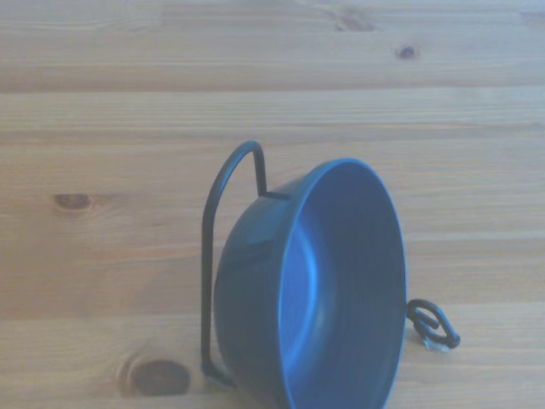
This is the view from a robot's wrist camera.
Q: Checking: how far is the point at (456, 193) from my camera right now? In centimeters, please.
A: 37.0 cm
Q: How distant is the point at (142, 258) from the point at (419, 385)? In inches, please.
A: 7.0 in
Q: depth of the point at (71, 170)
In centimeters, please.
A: 37.0 cm
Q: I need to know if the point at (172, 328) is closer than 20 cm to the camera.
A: No
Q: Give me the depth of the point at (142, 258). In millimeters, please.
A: 328 mm
